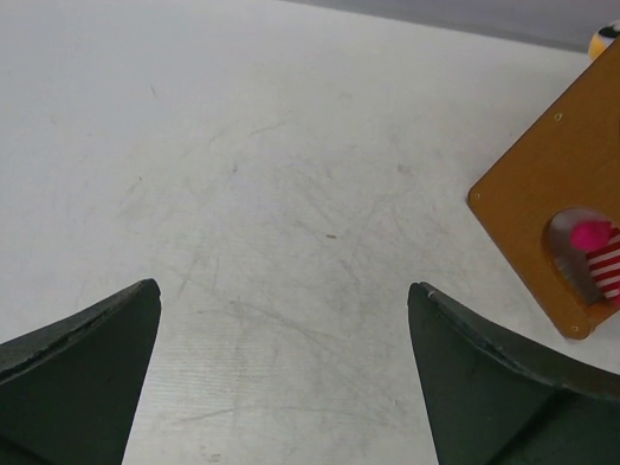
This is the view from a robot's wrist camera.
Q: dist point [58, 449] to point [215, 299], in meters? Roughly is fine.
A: 0.34 m
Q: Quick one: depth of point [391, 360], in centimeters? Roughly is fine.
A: 43 cm
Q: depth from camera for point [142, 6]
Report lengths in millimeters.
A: 569 mm
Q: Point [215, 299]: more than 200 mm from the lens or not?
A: yes
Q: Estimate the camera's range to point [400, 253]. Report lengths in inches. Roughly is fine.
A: 19 in
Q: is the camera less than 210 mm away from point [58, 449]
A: yes
